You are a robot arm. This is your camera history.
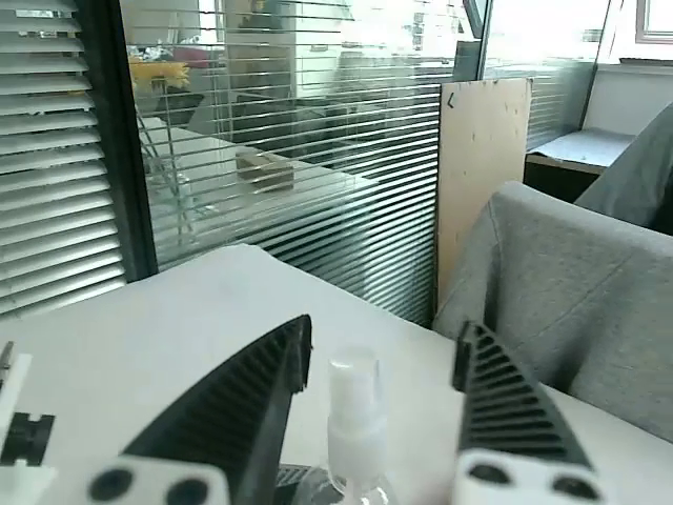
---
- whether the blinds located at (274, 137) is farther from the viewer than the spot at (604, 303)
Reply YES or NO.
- YES
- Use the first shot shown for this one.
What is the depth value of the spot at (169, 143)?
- 729 mm
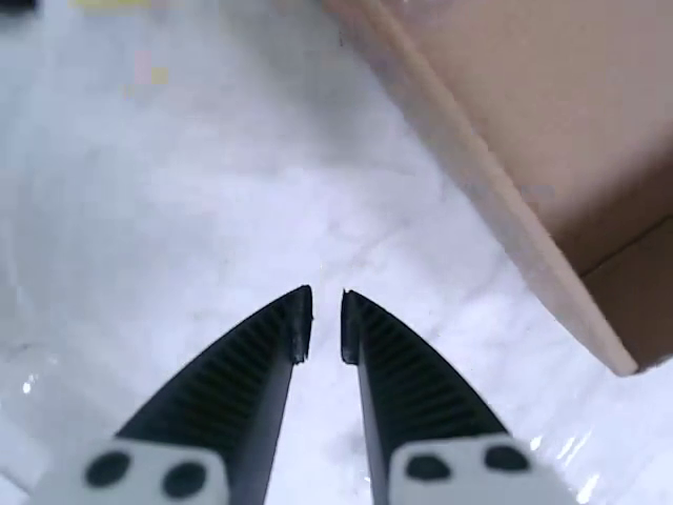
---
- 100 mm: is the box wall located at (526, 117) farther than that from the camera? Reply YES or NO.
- YES
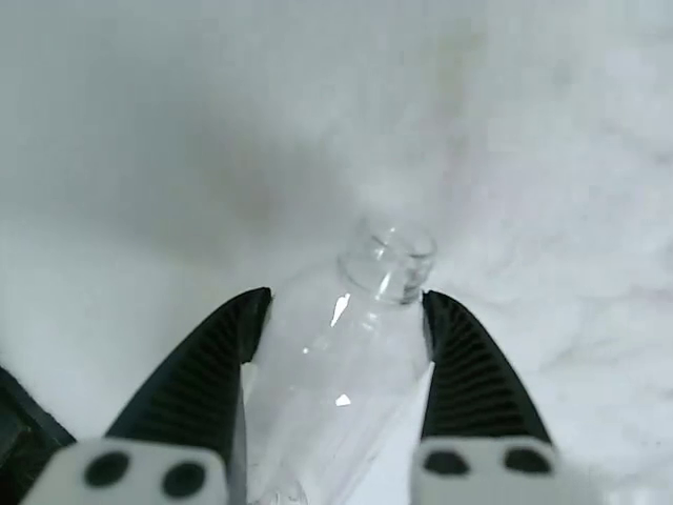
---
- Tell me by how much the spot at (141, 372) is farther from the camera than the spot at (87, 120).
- 40 mm
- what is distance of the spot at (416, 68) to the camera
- 114 mm
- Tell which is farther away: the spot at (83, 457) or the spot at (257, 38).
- The spot at (257, 38)
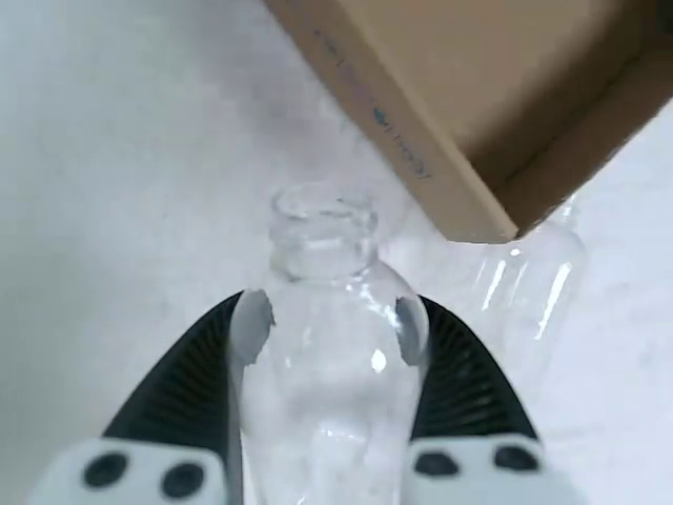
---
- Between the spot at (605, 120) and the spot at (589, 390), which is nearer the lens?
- The spot at (605, 120)
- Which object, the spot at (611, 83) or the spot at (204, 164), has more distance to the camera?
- The spot at (611, 83)
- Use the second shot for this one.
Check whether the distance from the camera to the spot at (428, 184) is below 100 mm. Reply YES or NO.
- NO
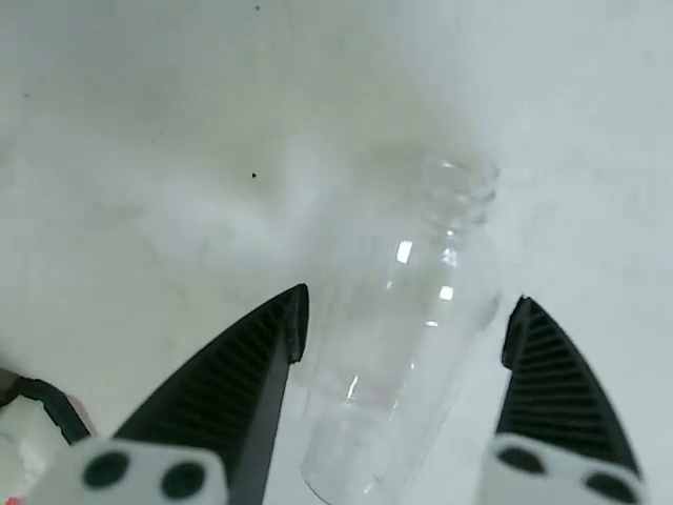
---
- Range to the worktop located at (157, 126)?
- 152 mm
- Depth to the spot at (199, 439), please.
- 83 mm
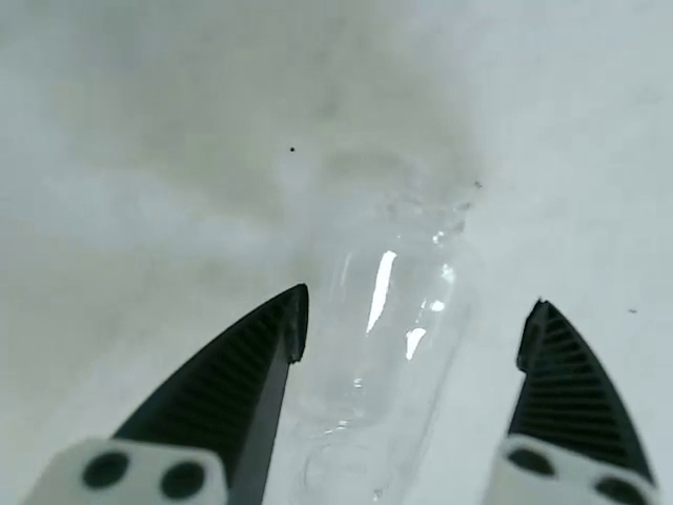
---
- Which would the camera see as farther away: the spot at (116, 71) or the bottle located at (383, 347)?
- The bottle located at (383, 347)
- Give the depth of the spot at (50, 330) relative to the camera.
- 161 mm
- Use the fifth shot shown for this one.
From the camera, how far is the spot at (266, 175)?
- 156 mm
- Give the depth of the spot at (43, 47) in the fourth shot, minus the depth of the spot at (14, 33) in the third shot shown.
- 86 mm
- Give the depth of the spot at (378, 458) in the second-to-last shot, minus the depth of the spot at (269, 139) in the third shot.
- 73 mm
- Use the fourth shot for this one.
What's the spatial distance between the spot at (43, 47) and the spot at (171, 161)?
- 68 mm
